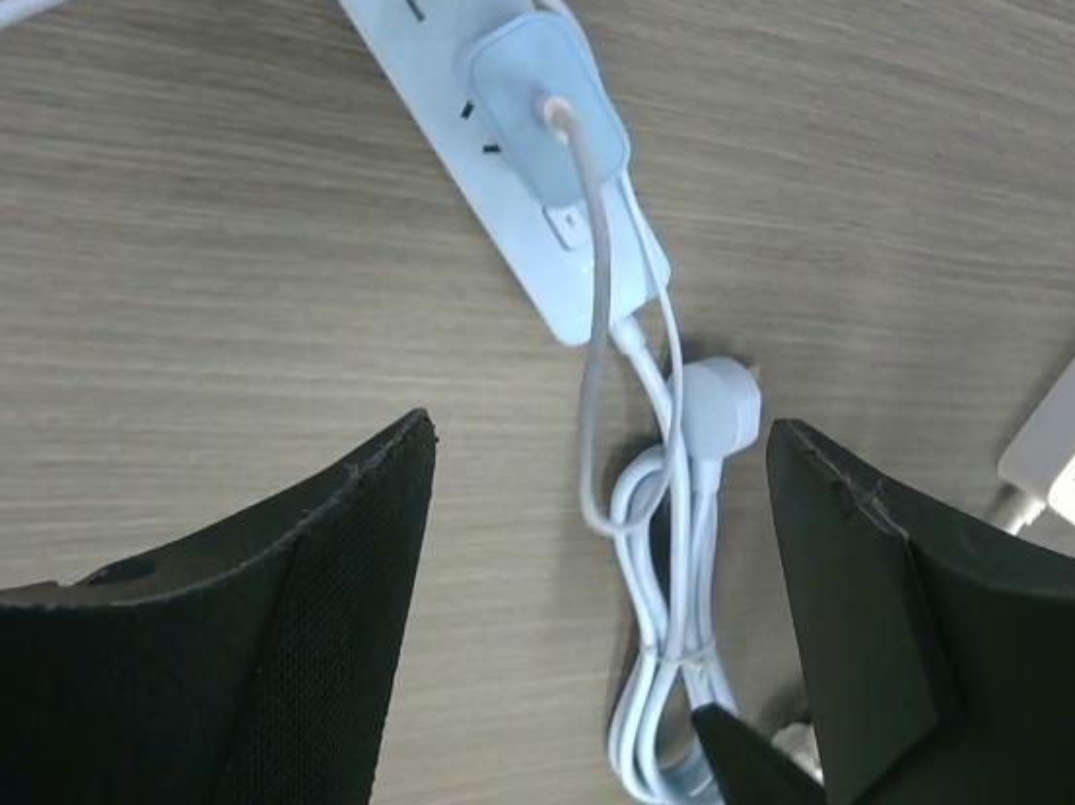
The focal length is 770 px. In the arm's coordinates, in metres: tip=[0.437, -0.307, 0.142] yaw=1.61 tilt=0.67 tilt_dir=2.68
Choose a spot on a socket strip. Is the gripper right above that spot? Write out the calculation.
Socket strip: pixel (416, 2)
Where the gripper would land: (482, 296)
Offset right in the image ≈ -0.019 m
Offset up in the image ≈ 0.088 m
Image right, in the arm's axes = (cos(yaw), sin(yaw)) = (cos(1.61), sin(1.61)) = (-0.039, 0.999)
Image up, in the arm's axes = (-sin(yaw), cos(yaw)) = (-0.999, -0.039)
Move = offset right · image right + offset up · image up = -0.019 · (-0.039, 0.999) + 0.088 · (-0.999, -0.039) = (-0.087, -0.022) m
New position = tip + move = (0.437, -0.307) + (-0.087, -0.022) = (0.350, -0.329) m
Length of the move = √((-0.087)² + (-0.022)²) = 0.090 m
Lined up (within 0.02 m)? 0.090 ≥ 0.02, so no
